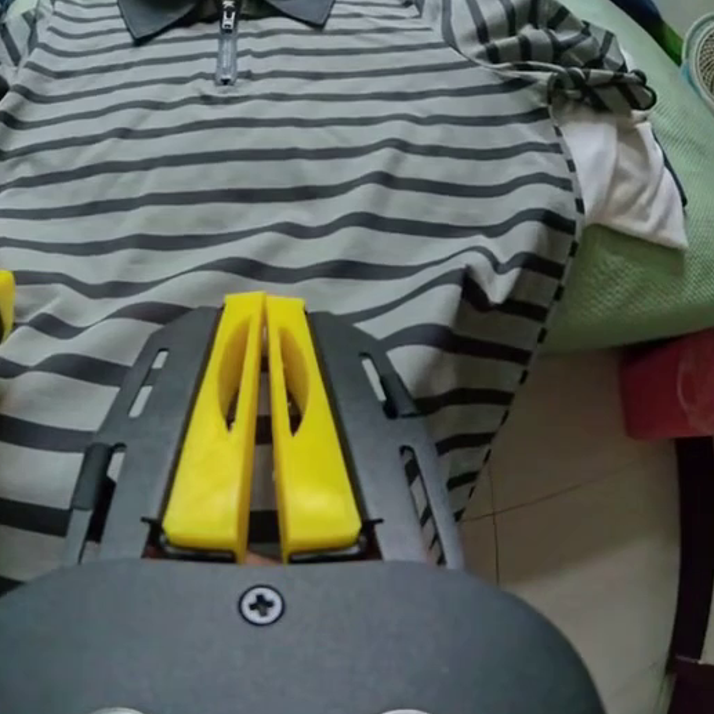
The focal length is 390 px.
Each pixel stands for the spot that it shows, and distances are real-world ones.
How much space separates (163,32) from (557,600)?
1160 mm

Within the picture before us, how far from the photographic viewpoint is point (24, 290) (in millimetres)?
177

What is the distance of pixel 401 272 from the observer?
0.232 meters

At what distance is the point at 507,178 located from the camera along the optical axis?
26.4cm

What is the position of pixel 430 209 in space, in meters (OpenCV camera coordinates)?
(0.052, -0.098, 0.251)

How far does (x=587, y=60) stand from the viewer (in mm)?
291

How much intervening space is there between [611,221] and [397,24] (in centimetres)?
28.5

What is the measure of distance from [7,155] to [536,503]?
97.9 centimetres

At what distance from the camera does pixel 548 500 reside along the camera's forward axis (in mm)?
762

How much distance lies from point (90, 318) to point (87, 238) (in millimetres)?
60

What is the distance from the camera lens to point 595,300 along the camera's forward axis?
32.0 centimetres

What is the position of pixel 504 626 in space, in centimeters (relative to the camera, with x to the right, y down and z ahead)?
(2.4, 4.1, 5.0)

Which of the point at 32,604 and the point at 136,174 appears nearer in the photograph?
the point at 32,604

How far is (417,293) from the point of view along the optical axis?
0.213 metres

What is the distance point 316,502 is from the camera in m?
0.068

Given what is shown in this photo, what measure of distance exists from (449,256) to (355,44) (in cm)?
24.2

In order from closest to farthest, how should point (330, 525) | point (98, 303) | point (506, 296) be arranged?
point (330, 525) < point (98, 303) < point (506, 296)

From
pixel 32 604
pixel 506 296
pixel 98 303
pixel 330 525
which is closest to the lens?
pixel 32 604

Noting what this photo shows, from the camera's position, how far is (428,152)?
0.263 m

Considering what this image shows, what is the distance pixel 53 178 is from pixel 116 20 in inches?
9.06

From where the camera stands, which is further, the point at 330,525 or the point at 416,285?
the point at 416,285

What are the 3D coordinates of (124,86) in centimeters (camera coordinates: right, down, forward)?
(-19.0, -23.0, 23.6)

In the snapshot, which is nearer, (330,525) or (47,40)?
(330,525)
